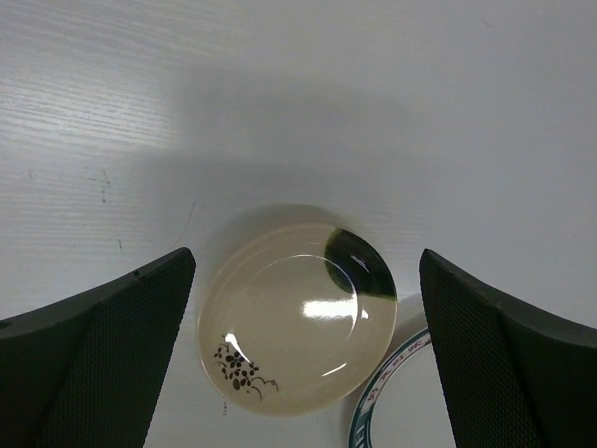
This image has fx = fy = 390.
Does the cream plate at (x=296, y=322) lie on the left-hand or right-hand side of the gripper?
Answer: left
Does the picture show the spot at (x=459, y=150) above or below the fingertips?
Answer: above
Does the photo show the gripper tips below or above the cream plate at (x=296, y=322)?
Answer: above
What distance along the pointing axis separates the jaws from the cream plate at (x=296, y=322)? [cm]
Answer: approximately 4.1 cm
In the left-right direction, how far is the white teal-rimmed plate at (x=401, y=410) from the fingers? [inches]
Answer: 3.1 in right
